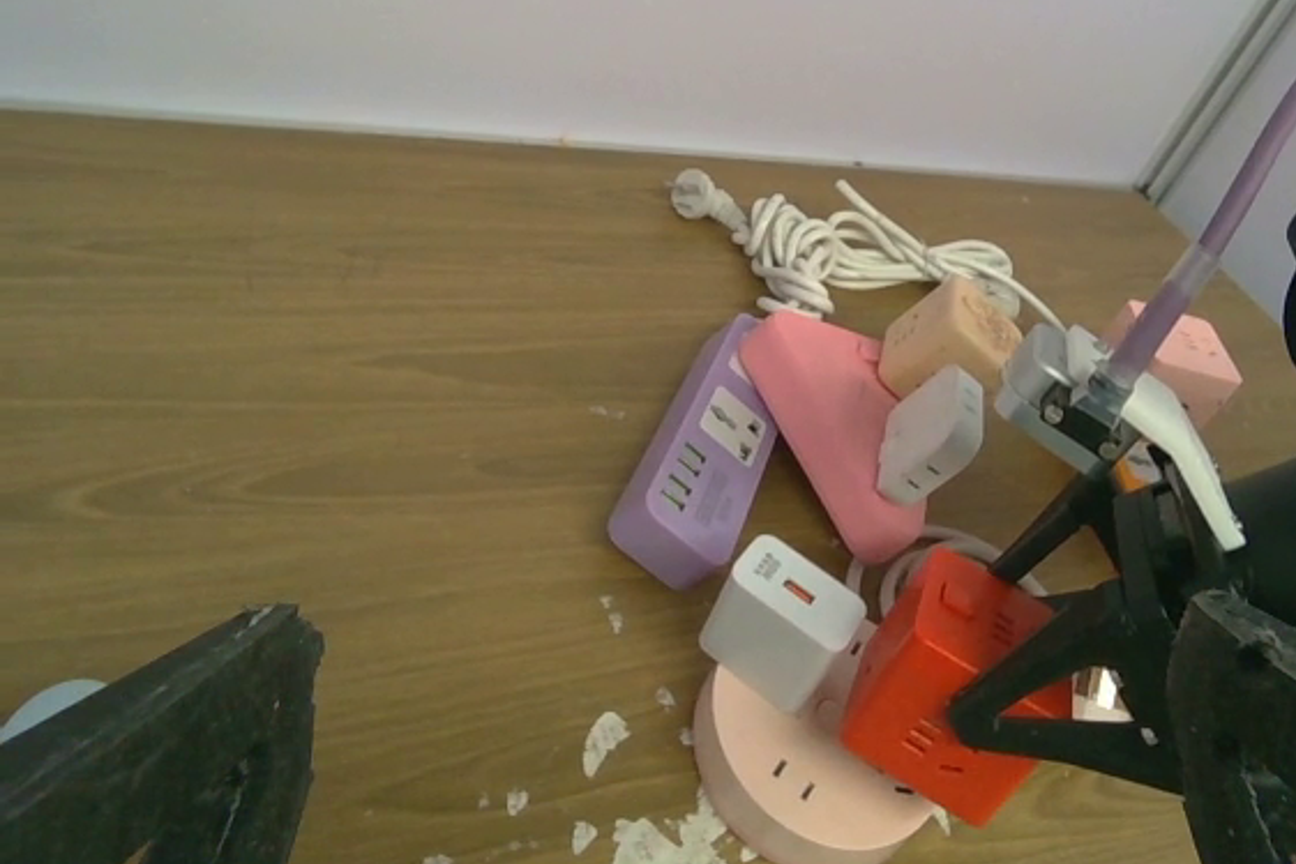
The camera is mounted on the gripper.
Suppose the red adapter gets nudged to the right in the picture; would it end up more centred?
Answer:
no
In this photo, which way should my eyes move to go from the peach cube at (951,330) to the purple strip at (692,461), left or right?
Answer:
left
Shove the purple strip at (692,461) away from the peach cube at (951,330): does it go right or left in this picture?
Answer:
left
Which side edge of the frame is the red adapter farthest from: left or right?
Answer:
left
